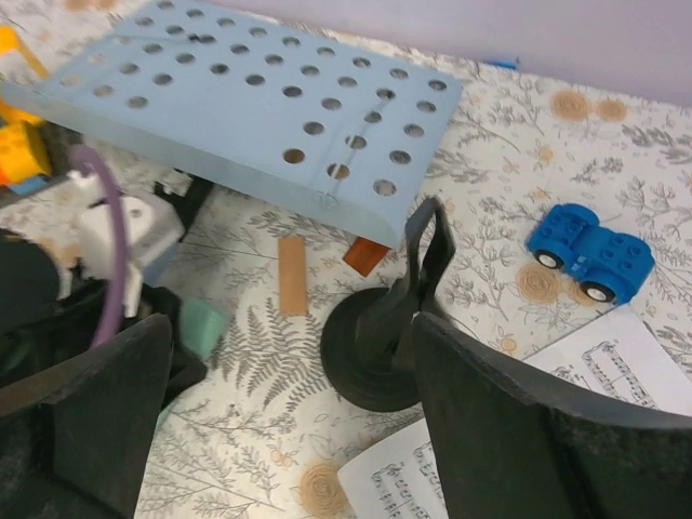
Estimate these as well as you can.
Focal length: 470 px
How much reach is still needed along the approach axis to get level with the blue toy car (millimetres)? In the pointing direction, the distance still to close between the jaws and the blue toy car is 175 mm.
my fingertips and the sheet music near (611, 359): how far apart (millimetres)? The gap from the gripper tips to the sheet music near (611, 359) is around 375 mm.
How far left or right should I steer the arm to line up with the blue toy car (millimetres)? Laterally, the blue toy car lies away from the gripper tips by 262 mm right.
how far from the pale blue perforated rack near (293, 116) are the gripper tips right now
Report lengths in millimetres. The distance from the fingertips to the pale blue perforated rack is 344 mm.
